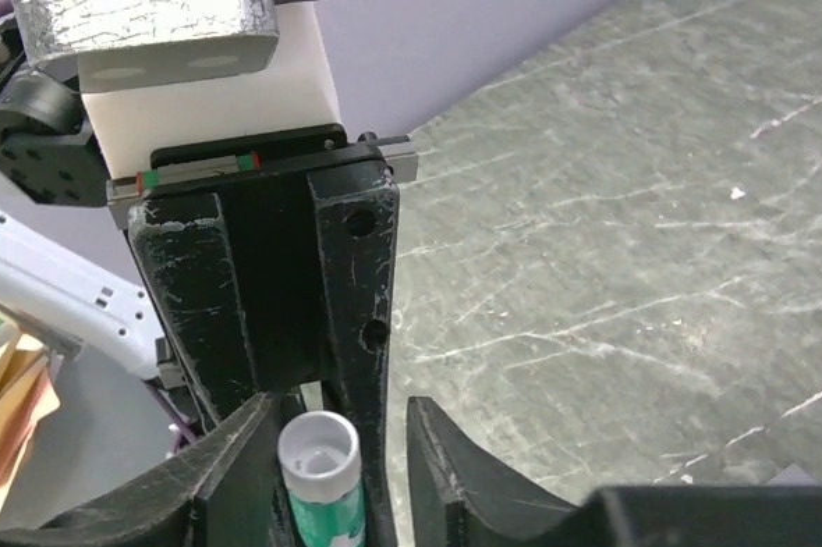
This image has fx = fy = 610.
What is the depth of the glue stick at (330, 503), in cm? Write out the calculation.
True span ≈ 1.8 cm
Edge pixels: (292, 507), (362, 501)
Span in the image = √((362 - 292)² + (507 - 501)²) = 70 px
Depth = focal length × true span / span in the image = 610 × 1.8 / 70 = 15.7 cm
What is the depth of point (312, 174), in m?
0.148
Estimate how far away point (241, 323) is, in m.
0.155
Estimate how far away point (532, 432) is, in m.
0.489
